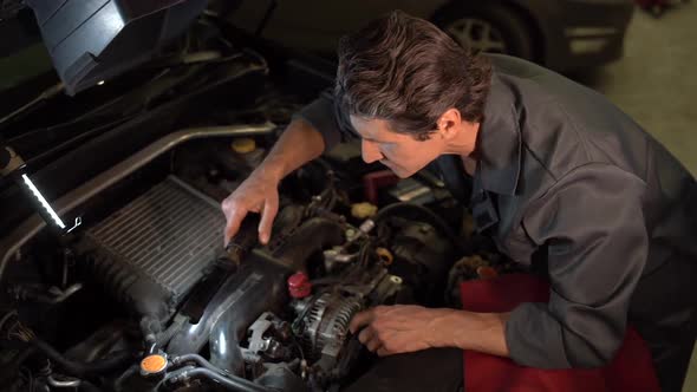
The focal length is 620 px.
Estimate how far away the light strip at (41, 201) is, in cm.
156.3
